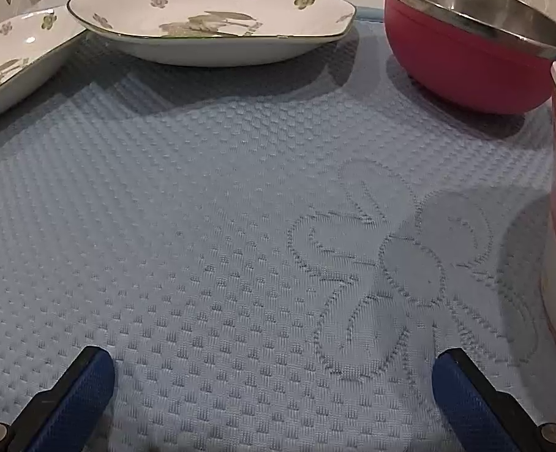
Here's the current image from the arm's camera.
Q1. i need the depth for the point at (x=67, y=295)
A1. Looks like 12.1 centimeters.

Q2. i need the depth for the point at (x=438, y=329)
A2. Looks like 11.5 centimeters.

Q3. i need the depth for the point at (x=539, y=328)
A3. Looks like 11.3 centimeters.

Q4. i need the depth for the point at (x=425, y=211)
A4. Looks like 14.7 centimeters.

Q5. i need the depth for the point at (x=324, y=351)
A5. Looks like 11.1 centimeters.

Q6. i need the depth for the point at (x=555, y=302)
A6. Looks like 10.0 centimeters.

